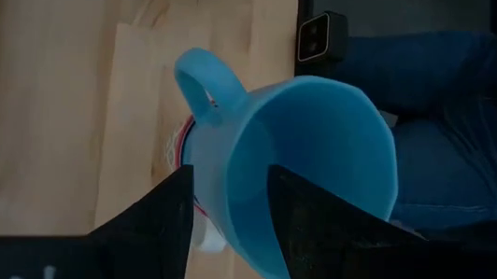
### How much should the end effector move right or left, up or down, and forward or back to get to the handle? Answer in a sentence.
It needs 0.5 centimeters to the left, 3.1 centimeters up and 1.8 centimeters forward.

